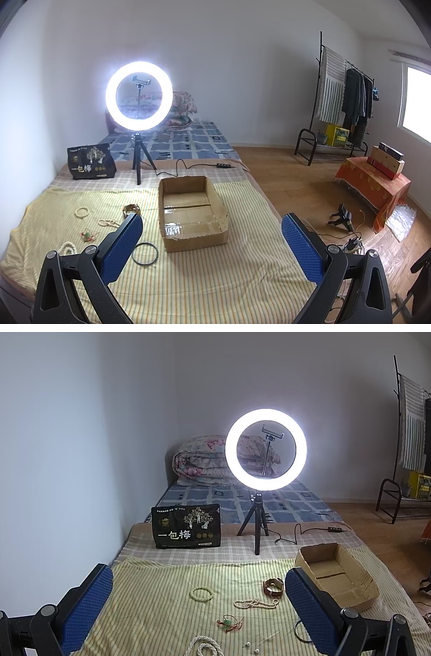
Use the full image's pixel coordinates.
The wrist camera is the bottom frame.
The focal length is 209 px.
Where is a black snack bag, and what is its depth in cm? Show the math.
Position in the image: (186, 526)
Edge pixels: (151, 528), (220, 525)
Size in the image = √((220 - 151)² + (528 - 525)²) = 69 px
Actual size ≈ 23.8 cm
Depth = focal length · actual size / size in the image = 209 · 23.8 / 69 = 72.1 cm
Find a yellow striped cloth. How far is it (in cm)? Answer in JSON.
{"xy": [145, 632], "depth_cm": 40.2}
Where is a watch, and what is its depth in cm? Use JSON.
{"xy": [274, 587], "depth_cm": 52.0}
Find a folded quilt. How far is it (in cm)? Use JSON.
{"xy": [199, 460], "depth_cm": 136.8}
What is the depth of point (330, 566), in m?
0.553
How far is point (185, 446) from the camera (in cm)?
136.7
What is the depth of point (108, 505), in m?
0.648
